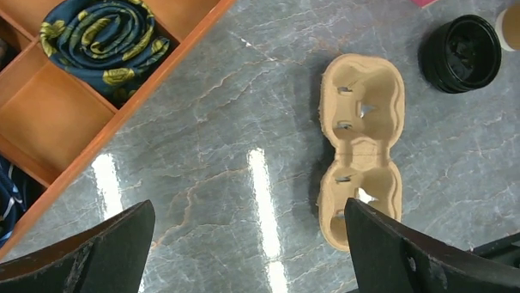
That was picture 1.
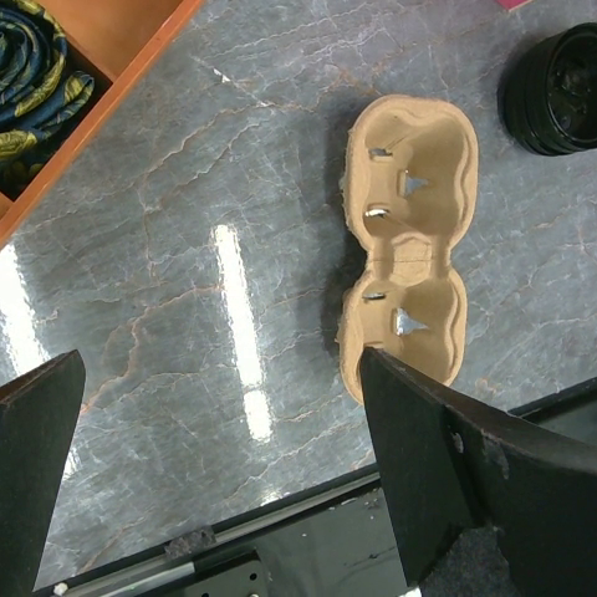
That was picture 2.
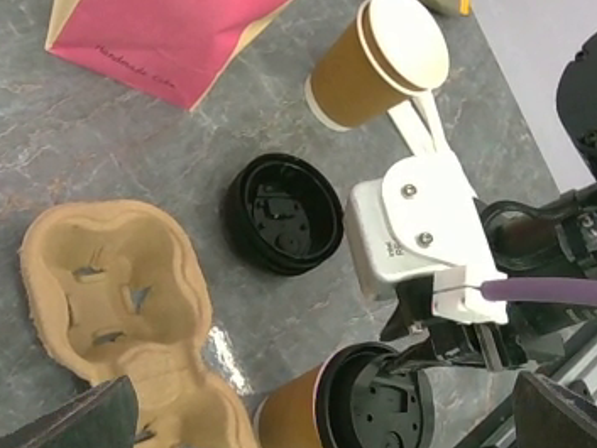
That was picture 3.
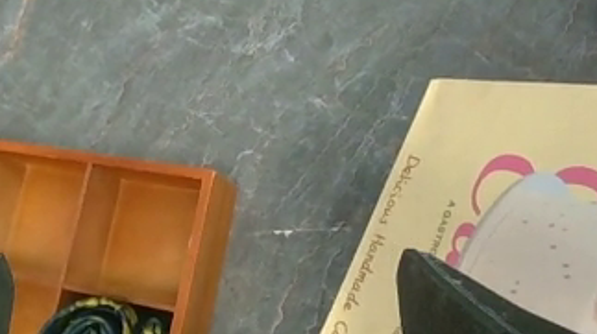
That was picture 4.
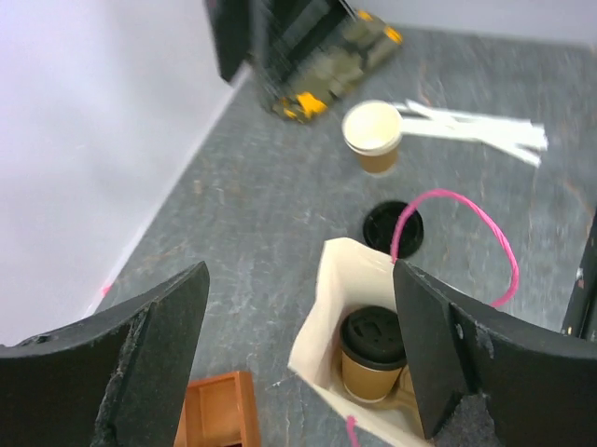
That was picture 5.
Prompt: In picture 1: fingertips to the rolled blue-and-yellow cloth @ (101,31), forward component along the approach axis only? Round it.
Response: The rolled blue-and-yellow cloth @ (101,31) is 7 in ahead.

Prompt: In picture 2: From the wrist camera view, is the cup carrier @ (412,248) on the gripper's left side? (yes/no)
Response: No.

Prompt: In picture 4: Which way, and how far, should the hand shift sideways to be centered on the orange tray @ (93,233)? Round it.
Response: My estimate is 3 in left.

